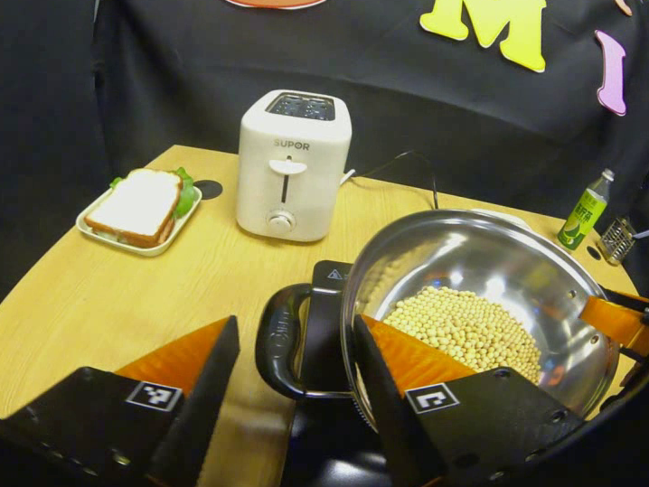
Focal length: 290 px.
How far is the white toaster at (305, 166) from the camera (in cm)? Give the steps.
Physical size: about 12.5 cm
Edge pixels: (238, 158), (343, 171)
Apparent size = sqrt((343 - 238)^2 + (171 - 158)^2) = 106 px
Distance from the camera = focal length * physical size / apparent size = 290 * 12.5 / 106 = 34.2 cm
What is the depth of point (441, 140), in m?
0.615
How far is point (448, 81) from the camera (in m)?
0.523
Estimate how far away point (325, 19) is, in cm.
46.6
